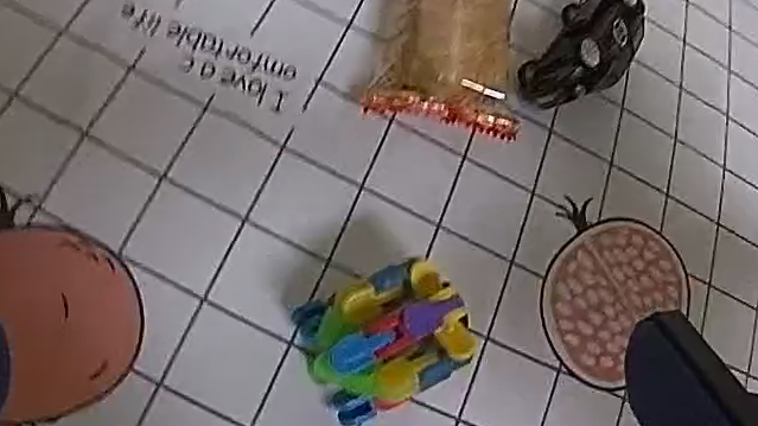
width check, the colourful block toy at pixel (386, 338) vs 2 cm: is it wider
Yes
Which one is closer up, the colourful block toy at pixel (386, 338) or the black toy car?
The colourful block toy
